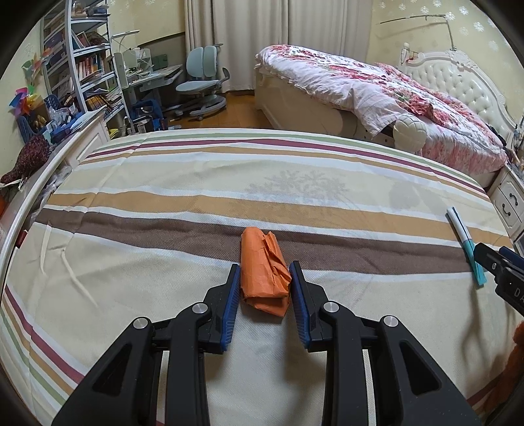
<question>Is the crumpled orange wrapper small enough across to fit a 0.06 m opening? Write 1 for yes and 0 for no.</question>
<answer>1</answer>
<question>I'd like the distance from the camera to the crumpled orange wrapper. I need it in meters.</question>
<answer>about 0.107 m</answer>
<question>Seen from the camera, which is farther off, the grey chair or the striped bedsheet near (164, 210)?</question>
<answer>the grey chair</answer>
